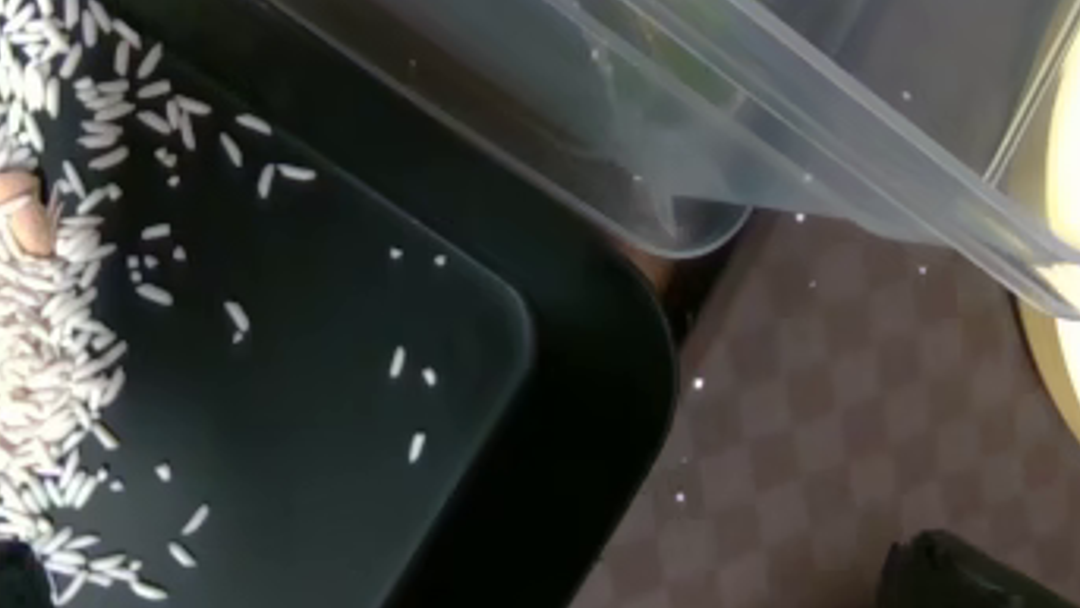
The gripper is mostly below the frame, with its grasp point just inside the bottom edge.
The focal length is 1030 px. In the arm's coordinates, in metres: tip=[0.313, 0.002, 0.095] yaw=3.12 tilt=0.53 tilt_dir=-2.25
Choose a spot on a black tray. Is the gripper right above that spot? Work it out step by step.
Black tray: pixel (395, 578)
Spot straight below the gripper: (270, 386)
Error right in the picture ≈ 0.025 m
Error up in the picture ≈ -0.040 m
Picture right, in the arm's axes = (cos(yaw), sin(yaw)) = (cos(3.12), sin(3.12)) = (-1.000, 0.022)
Picture up, in the arm's axes = (-sin(yaw), cos(yaw)) = (-0.022, -1.000)
Move = error right × picture right + error up × picture up = 0.025 × (-1.000, 0.022) + (-0.040) × (-0.022, -1.000) = (-0.024, 0.041) m
Target = tip + move = (0.313, 0.002) + (-0.024, 0.041) = (0.289, 0.043) m
Distance to move = √((-0.024)² + 0.041²) = 0.048 m
Lined up (within 0.02 m)? 0.048 ≥ 0.02, so no
